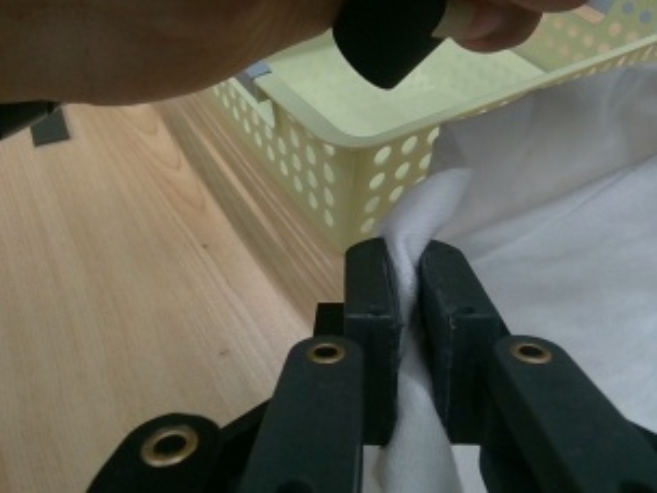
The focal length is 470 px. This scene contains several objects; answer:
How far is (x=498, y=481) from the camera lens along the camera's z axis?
2.67 inches

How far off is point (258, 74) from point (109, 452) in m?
0.169

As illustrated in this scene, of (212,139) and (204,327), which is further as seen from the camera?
(212,139)

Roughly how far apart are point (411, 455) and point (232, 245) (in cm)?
19.5

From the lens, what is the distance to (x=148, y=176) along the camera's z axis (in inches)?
11.35

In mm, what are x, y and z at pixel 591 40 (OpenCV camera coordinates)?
(203, -160, 348)

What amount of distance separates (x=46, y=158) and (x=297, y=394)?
29.6cm

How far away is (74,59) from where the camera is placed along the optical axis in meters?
0.076

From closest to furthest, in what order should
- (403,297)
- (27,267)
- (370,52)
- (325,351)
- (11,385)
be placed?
(325,351)
(403,297)
(370,52)
(11,385)
(27,267)

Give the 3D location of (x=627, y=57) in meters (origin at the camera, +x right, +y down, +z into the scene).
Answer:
(0.174, -0.110, 0.260)

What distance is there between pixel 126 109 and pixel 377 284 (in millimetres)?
302

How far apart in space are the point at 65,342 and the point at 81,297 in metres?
0.024

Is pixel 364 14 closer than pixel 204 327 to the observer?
Yes

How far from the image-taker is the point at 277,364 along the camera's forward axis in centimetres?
21.3

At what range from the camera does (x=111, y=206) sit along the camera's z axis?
272mm

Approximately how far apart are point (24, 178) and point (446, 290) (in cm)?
28.6

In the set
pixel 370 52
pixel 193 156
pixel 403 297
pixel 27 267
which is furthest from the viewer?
pixel 193 156

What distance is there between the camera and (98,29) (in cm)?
7.5

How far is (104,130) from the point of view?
1.030ft

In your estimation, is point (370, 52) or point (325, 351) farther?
point (370, 52)

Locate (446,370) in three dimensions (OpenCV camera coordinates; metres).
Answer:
(0.020, 0.021, 0.077)

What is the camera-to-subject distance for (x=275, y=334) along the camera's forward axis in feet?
0.732

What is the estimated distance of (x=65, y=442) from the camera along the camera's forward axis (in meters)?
0.190
